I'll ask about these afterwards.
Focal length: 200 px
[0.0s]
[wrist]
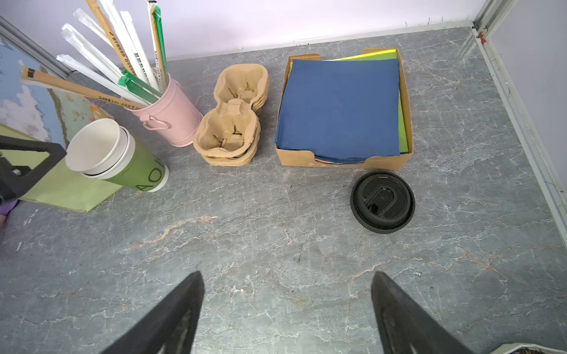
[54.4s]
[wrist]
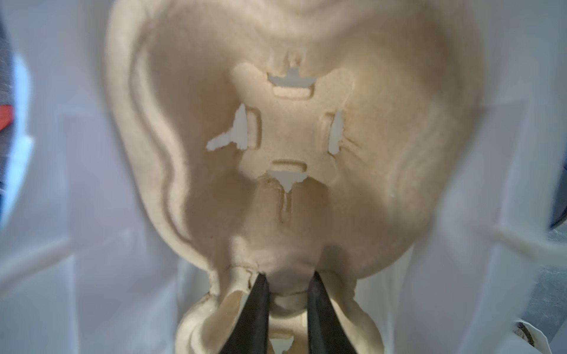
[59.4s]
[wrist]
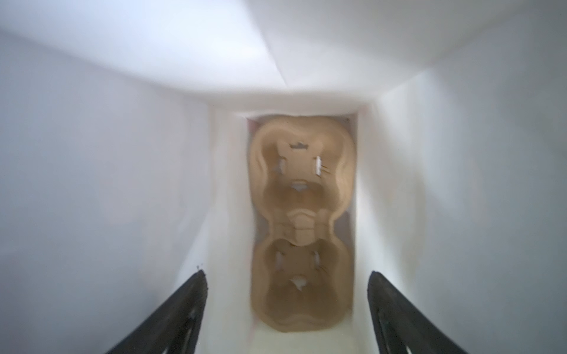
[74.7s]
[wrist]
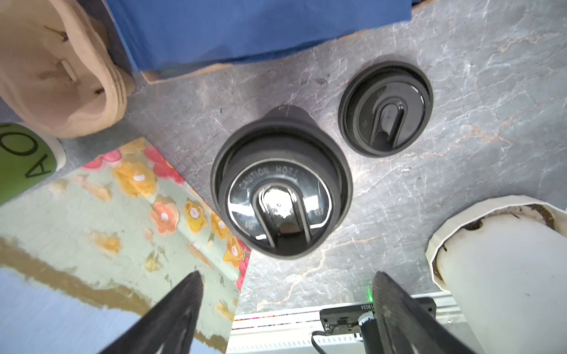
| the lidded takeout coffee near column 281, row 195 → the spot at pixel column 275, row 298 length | 0.322m |
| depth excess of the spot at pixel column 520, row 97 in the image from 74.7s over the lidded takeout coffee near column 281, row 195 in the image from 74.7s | 0.082m |
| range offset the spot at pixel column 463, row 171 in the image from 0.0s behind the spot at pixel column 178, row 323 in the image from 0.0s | 0.241m |
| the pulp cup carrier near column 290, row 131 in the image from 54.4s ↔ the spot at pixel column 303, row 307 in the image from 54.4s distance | 0.074m |
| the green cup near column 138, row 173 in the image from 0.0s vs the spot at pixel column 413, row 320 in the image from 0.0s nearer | the spot at pixel column 413, row 320 in the image from 0.0s |
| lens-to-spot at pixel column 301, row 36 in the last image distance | 0.144m |
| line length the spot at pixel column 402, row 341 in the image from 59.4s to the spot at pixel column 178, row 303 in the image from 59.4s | 0.081m |
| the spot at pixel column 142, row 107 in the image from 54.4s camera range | 0.063m |
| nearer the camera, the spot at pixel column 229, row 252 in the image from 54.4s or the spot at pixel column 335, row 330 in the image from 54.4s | the spot at pixel column 335, row 330 in the image from 54.4s |
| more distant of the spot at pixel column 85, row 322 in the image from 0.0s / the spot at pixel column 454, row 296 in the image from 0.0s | the spot at pixel column 85, row 322 in the image from 0.0s |
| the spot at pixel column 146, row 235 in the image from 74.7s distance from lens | 0.185m |
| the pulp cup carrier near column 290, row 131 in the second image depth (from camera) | 0.099m |
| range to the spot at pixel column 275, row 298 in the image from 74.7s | 0.361m |
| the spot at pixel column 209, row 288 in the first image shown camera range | 0.315m |
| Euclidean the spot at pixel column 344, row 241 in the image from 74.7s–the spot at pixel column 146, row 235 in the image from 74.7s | 0.243m |
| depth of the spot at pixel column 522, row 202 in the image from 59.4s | 0.072m |
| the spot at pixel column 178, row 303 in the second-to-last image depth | 0.072m |
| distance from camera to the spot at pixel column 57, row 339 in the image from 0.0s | 0.326m |
